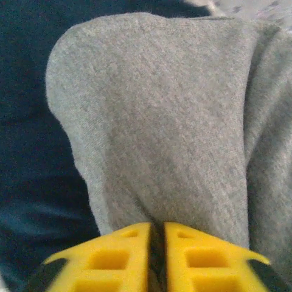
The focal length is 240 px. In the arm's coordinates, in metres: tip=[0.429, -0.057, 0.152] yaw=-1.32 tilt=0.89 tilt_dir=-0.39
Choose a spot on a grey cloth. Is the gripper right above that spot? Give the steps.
Grey cloth: pixel (187, 121)
Spot straight below the gripper: (157, 236)
Gap right in the image ≈ 0.005 m
Gap up in the image ≈ 0.044 m
Image right, in the arm's axes = (cos(yaw), sin(yaw)) = (cos(-1.32), sin(-1.32)) = (0.248, -0.969)
Image up, in the arm's axes = (-sin(yaw), cos(yaw)) = (0.969, 0.248)
Move = gap right × image right + gap up × image up = 0.005 × (0.248, -0.969) + 0.044 × (0.969, 0.248) = (0.044, 0.006) m
Goal = tip + move = (0.429, -0.057) + (0.044, 0.006) = (0.473, -0.051) m
Distance to move = √(0.044² + 0.006²) = 0.044 m
Lined up (within 0.02 m)? 0.044 ≥ 0.02, so no
